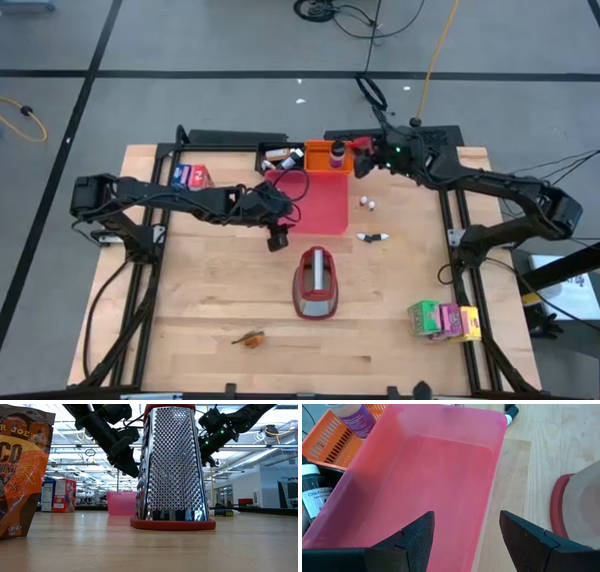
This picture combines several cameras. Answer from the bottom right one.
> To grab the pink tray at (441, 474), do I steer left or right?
Left.
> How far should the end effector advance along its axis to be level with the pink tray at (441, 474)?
149 mm.
